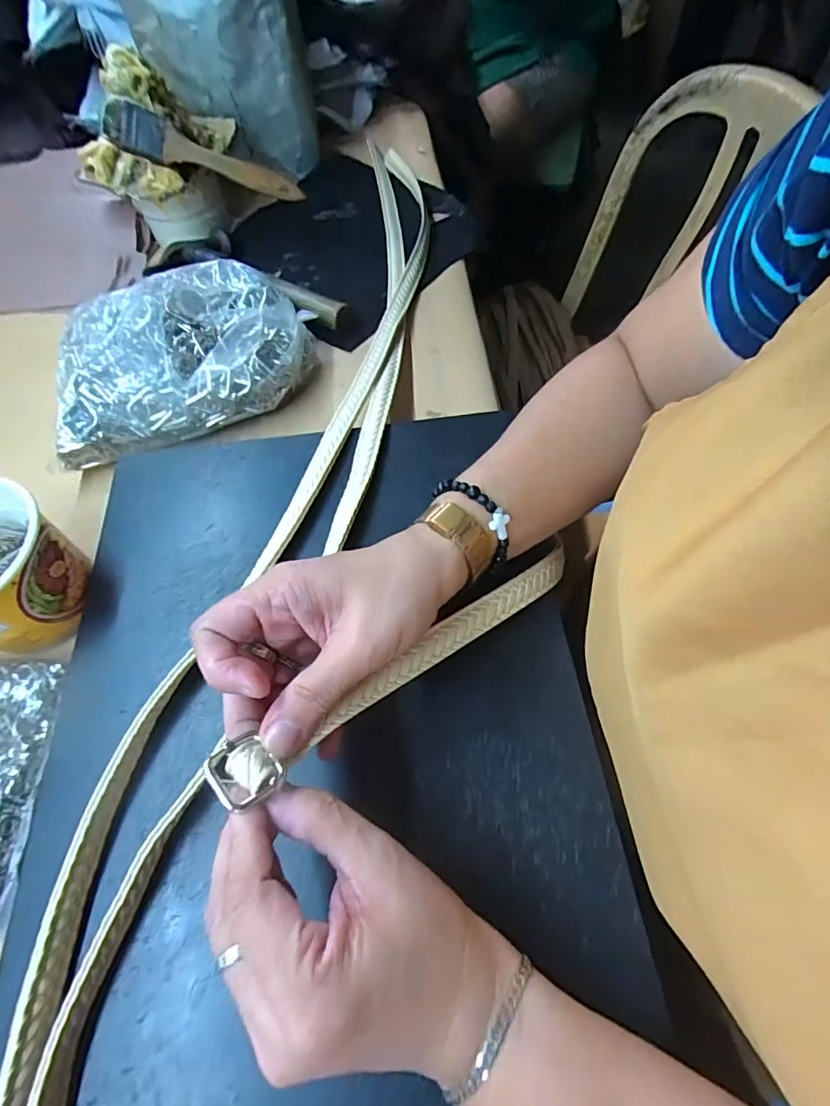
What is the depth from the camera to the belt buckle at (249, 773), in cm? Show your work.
Opposite edges: (215, 795), (271, 754)
Real size across the line of sight ≈ 2.8 cm
Size in the image = √((271 - 215)² + (795 - 754)²) = 69 px
Focal length ≈ 500 px
Distance = focal length × real size / size in the image = 500 × 2.8 / 69 = 20.3 cm
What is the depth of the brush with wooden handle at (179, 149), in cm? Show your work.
Opposite edges: (104, 111), (299, 201)
Real size across the line of sight ≈ 20.5 cm
Size in the image = √((299 - 104)² + (201 - 111)²) = 215 px
Distance = focal length × real size / size in the image = 500 × 20.5 / 215 = 47.7 cm
